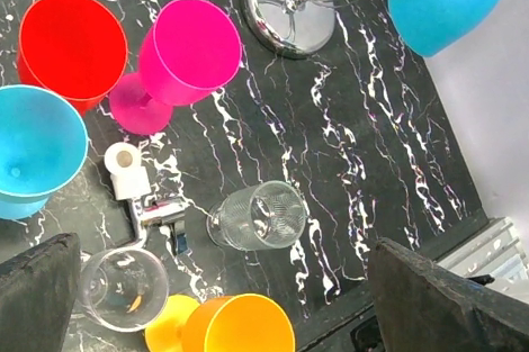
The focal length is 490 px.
If the pink cup seen at column 190, row 53 slides right in the image, does the sideways gap between it and the blue cup seen at column 21, row 133 get smaller?
No
To put the pink cup seen at column 190, row 53 on the opposite side of the blue cup seen at column 21, row 133 in the camera's view, should it be moved left or right?
Left
Rotating the picture 90 degrees counterclockwise, which would sit farther left, the pink cup seen at column 190, row 53 or the blue cup seen at column 21, row 133?
The pink cup
